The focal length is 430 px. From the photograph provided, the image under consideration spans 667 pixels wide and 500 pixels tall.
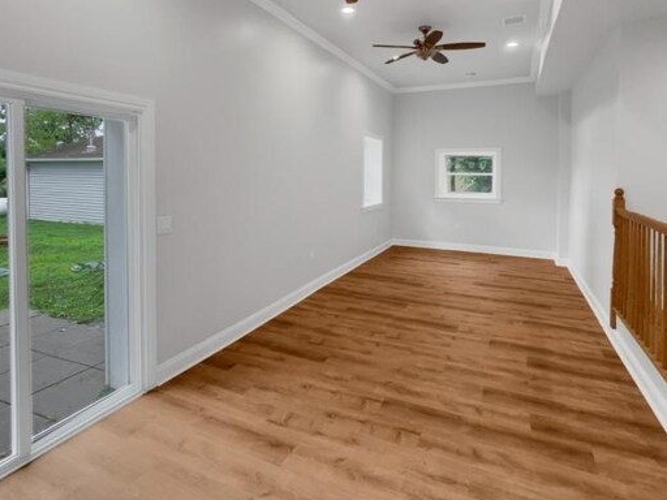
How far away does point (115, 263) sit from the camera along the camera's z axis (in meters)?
2.79

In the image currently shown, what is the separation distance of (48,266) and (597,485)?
9.94ft

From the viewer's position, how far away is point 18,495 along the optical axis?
1947mm

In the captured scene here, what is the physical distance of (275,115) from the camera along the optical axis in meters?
4.12

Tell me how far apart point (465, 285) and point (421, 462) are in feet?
12.0

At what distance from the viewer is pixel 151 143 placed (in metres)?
2.72

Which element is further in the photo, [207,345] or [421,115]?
[421,115]

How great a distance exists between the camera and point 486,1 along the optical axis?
3936 millimetres

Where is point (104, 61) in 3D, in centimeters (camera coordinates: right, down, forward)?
(-132, -109, 239)

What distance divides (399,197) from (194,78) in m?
5.73

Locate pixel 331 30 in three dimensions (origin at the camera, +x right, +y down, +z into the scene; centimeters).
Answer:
(-2, -248, 470)

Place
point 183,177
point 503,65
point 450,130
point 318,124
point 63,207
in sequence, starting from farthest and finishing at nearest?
point 450,130, point 503,65, point 318,124, point 183,177, point 63,207

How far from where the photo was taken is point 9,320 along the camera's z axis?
2.09 m

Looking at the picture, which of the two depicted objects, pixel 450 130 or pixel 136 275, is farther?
pixel 450 130

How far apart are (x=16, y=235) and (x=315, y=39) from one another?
12.6 ft

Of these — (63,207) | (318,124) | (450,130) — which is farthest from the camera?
(450,130)

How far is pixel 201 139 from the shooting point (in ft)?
10.4

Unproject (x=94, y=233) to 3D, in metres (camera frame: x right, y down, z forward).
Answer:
(-1.53, -0.11, 2.69)

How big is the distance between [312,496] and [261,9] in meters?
3.80

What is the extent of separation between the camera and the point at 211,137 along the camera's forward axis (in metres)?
3.28

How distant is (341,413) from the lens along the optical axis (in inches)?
104

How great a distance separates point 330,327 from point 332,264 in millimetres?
1779

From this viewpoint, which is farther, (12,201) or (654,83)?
(654,83)
